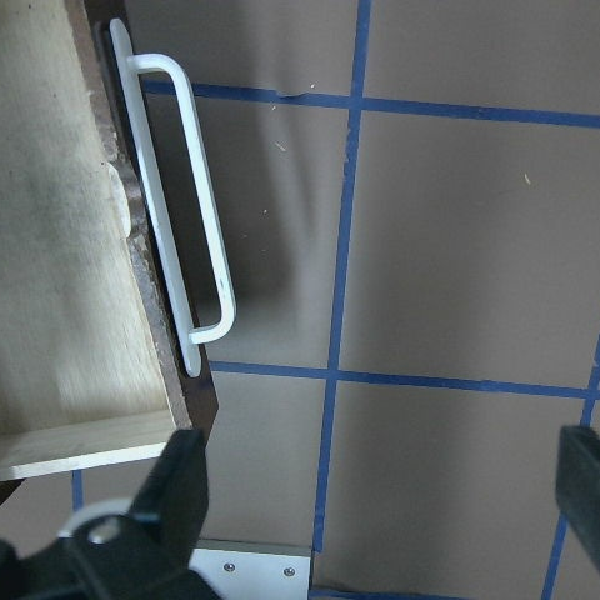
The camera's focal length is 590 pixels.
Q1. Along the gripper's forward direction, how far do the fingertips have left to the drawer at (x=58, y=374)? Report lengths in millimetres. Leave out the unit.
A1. 237

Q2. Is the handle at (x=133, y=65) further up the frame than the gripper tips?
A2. yes

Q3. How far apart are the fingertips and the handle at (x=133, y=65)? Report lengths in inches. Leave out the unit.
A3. 10.0

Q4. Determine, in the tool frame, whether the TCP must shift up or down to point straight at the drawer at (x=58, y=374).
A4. down

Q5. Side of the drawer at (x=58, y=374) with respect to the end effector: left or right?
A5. left

